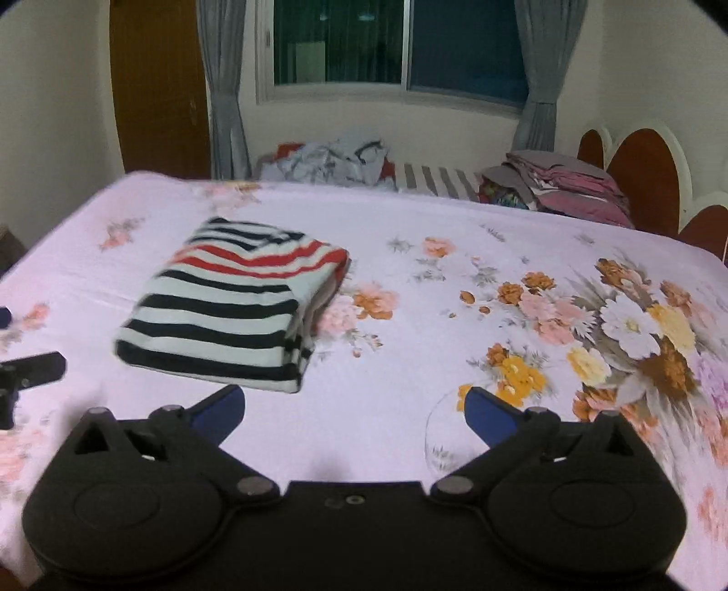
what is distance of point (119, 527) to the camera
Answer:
Approx. 1.4 in.
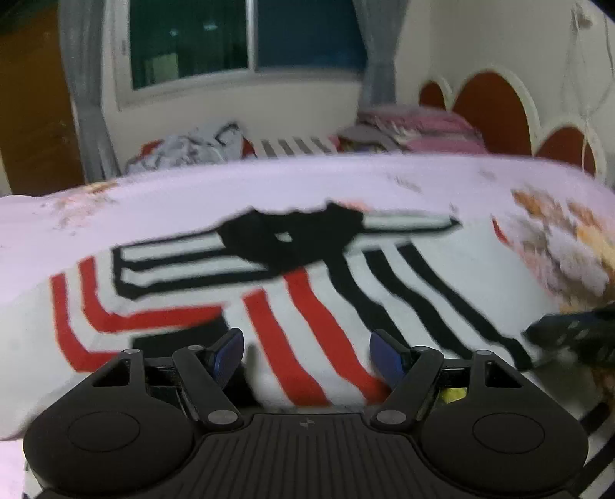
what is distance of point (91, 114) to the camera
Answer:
Approx. 47.2 in.
